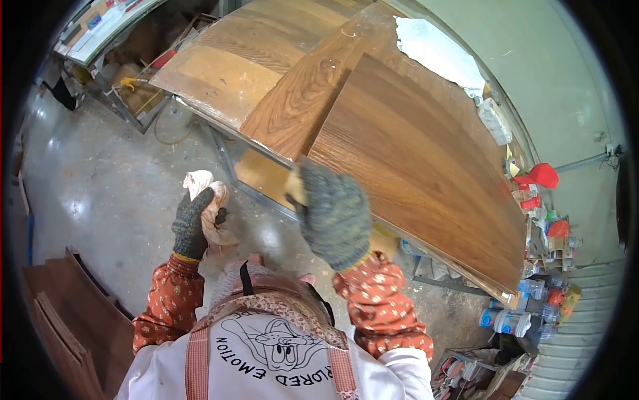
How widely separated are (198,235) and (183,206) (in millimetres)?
59

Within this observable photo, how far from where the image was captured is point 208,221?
1.044 feet

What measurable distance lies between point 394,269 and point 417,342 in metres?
0.122

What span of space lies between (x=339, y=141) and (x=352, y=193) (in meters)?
0.117

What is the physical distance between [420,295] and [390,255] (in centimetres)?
53.9

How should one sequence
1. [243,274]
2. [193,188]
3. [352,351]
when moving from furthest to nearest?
[243,274], [193,188], [352,351]

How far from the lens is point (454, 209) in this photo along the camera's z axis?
1.216 feet

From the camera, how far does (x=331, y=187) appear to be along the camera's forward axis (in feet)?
0.737

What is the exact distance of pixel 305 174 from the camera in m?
0.221

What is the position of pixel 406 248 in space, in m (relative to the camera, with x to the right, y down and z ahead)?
(0.635, 0.336, 1.398)

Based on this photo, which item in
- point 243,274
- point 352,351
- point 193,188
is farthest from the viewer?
point 243,274

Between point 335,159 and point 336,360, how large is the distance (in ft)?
0.889

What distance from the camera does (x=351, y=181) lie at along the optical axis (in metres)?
0.239

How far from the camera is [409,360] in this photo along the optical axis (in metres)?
0.197

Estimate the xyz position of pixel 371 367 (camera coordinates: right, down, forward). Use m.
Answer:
(0.059, 0.192, 0.177)

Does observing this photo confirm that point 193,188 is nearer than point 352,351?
No

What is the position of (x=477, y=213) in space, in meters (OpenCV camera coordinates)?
(0.389, 0.027, 0.398)

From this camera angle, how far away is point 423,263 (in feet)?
4.947

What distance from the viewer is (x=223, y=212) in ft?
1.142

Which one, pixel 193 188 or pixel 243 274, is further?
pixel 243 274

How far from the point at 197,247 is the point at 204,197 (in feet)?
0.280

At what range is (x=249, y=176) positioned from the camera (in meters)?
1.167
